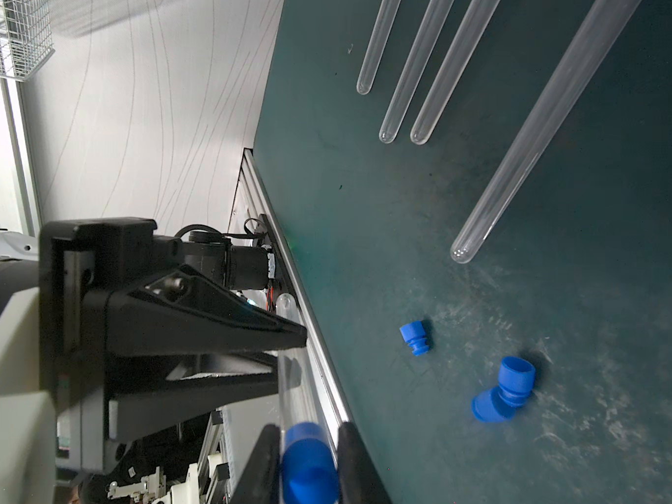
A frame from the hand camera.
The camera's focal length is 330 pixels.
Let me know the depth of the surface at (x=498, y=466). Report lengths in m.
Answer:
Approximately 0.194 metres.
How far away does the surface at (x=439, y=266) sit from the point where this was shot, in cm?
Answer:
23.7 centimetres, roughly.
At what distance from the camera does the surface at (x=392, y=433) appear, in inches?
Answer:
About 10.5 inches from the camera.
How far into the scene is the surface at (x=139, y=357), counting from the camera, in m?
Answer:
The surface at (x=139, y=357) sits about 0.132 metres away.
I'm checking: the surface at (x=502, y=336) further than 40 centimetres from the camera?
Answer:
No.
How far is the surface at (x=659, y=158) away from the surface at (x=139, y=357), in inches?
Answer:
Best guess: 8.9 inches.
